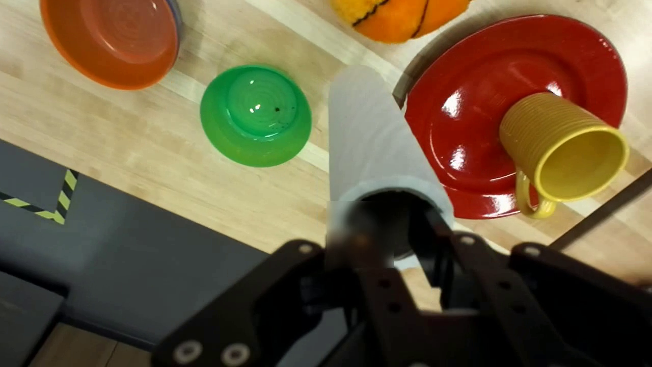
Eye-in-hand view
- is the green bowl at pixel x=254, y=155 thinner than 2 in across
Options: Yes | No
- No
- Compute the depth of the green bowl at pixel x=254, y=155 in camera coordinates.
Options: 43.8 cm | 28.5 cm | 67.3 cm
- 43.8 cm
